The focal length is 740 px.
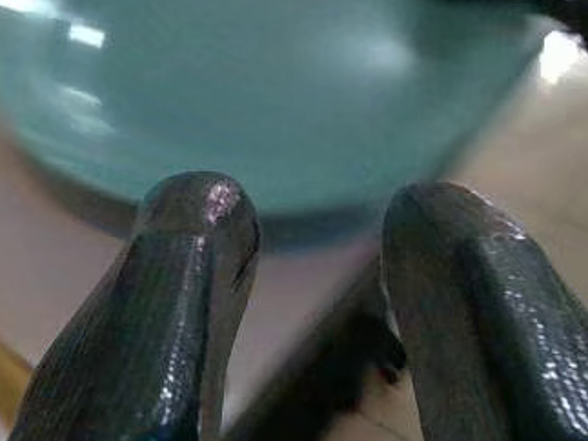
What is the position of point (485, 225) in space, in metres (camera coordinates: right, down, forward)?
(0.020, 0.000, 0.080)

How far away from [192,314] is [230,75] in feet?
0.791

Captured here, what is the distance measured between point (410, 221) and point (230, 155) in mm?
183

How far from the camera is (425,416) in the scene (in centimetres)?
8.7

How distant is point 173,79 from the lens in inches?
11.71

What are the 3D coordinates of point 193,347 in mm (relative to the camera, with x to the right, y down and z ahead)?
(-9, 11, 65)

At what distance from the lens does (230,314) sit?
0.085 meters

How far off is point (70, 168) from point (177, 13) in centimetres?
10.3

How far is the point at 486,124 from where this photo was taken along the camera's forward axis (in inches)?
10.79

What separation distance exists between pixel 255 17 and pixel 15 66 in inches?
4.15

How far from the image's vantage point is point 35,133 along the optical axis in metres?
0.268

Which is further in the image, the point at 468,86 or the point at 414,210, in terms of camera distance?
the point at 468,86

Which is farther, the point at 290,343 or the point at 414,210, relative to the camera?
the point at 290,343

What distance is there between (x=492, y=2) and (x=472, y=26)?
1.4 centimetres

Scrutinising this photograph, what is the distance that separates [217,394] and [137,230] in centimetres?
2.1

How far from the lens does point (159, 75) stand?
29.8cm

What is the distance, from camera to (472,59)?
0.298 meters

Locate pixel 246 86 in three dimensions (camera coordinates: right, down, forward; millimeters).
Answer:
(-19, -54, 295)

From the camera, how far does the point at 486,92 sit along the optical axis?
283 millimetres

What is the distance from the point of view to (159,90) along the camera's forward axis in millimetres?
293
